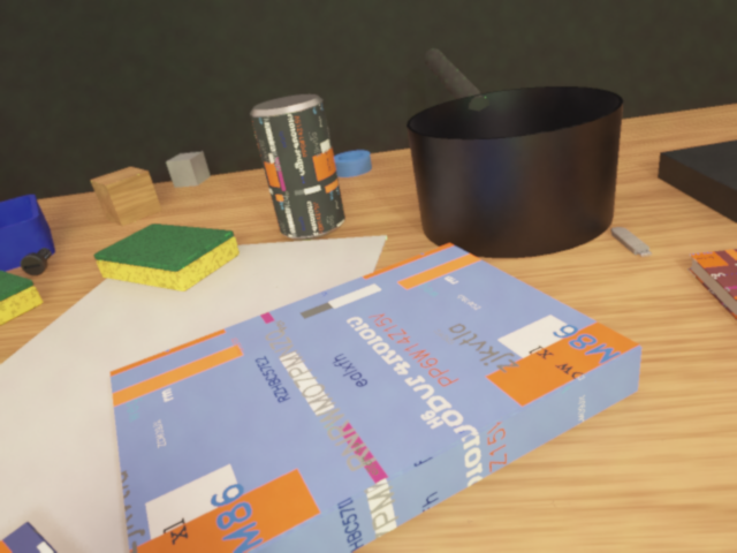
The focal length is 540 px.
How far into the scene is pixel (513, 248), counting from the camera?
417 millimetres
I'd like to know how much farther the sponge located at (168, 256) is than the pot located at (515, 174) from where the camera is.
78 millimetres
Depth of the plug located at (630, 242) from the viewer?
403 millimetres
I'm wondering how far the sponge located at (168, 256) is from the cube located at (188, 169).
315 millimetres
